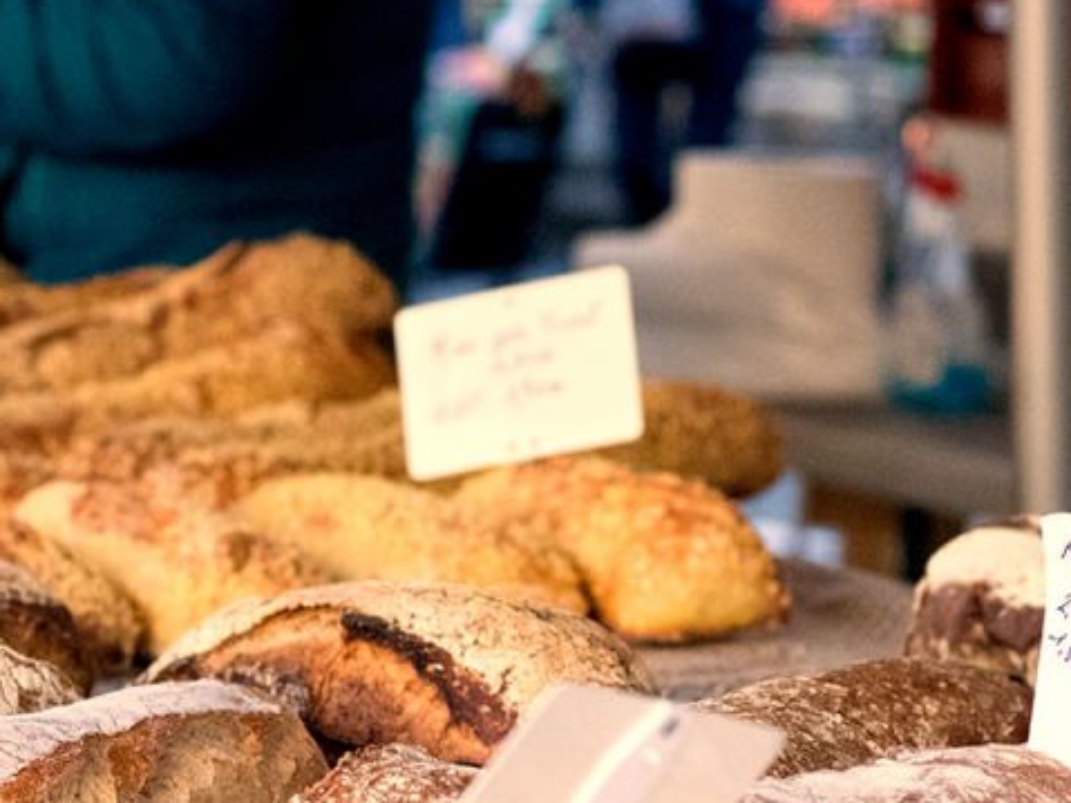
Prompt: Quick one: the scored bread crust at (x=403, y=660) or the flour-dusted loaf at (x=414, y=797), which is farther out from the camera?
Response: That would be the scored bread crust.

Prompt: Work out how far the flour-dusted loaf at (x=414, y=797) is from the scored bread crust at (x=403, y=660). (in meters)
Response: The distance is about 0.258 m.

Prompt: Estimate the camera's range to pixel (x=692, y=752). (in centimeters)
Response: That's 122.0 cm.

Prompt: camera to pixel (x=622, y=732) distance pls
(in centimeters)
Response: Depth: 122.2 cm.

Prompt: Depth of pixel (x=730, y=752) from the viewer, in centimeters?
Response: Maybe 123.5 cm.

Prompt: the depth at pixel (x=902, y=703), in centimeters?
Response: Somewhere near 161.3 cm.

